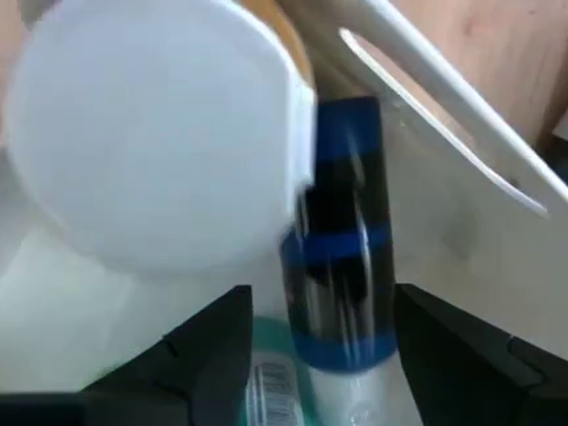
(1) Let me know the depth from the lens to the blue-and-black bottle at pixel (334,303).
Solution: 11.7 cm.
